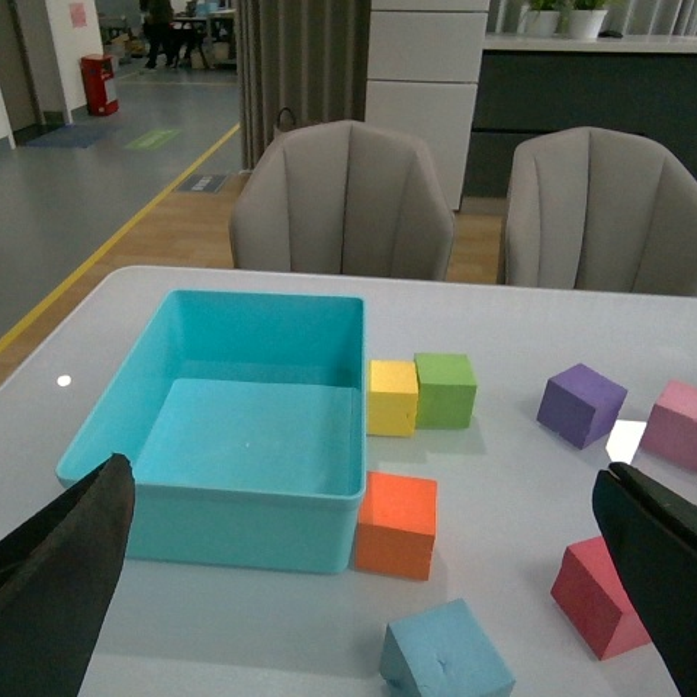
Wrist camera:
How far do the arm's fingertips sit from the light sky-blue foam cube seen at [447, 655]? Tell me briefly. It measures 319 mm.
For a student exercise: find the displacement, in the gripper frame, from the fingertips to the orange foam cube seen at [398, 523]. Tell me briefly. Shift 63 mm right, 269 mm down and 248 mm forward.
